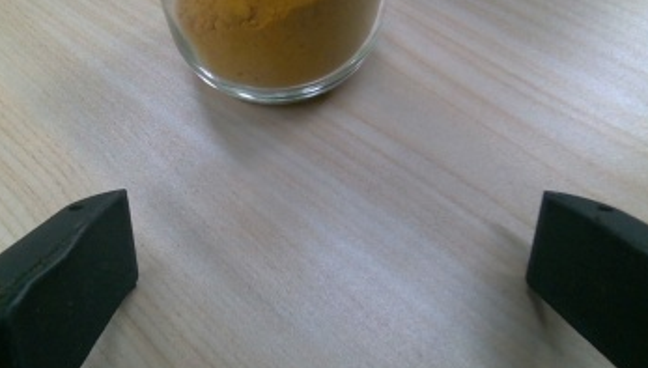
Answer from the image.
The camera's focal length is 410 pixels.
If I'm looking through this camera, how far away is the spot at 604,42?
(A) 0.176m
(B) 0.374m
(A)
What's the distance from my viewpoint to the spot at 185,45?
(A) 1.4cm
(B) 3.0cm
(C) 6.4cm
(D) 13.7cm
(D)
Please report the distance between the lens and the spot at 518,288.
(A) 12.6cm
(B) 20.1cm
(A)
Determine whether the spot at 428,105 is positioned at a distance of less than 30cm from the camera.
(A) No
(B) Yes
(B)
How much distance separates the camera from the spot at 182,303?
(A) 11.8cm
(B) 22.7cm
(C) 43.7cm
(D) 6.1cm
(A)
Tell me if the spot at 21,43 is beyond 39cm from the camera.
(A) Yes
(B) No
(B)
